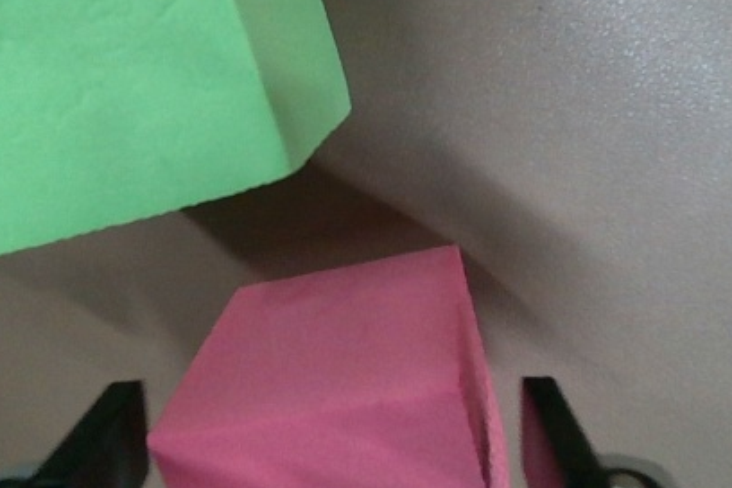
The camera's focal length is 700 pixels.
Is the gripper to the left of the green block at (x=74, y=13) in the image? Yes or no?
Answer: no
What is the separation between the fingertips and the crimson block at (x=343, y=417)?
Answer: Looks like 5.2 centimeters.
